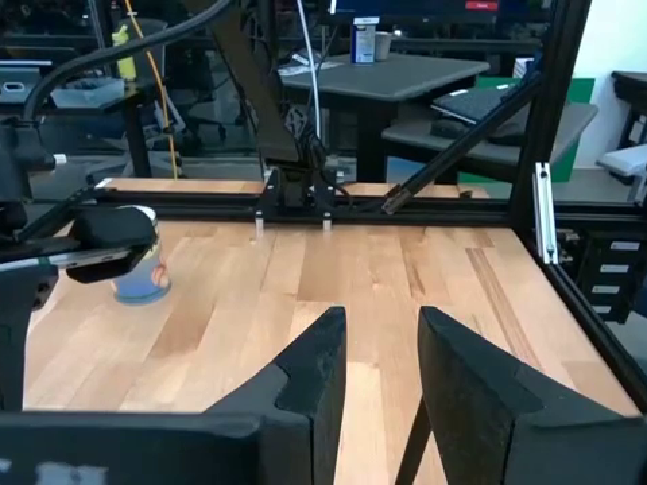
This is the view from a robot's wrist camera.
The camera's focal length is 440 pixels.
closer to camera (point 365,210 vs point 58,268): point 58,268
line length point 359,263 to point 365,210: 13.4 centimetres
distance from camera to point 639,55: 297.0 centimetres
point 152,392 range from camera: 40.7 centimetres
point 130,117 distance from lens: 222.5 centimetres
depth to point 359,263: 60.6 centimetres
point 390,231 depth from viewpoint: 69.1 centimetres
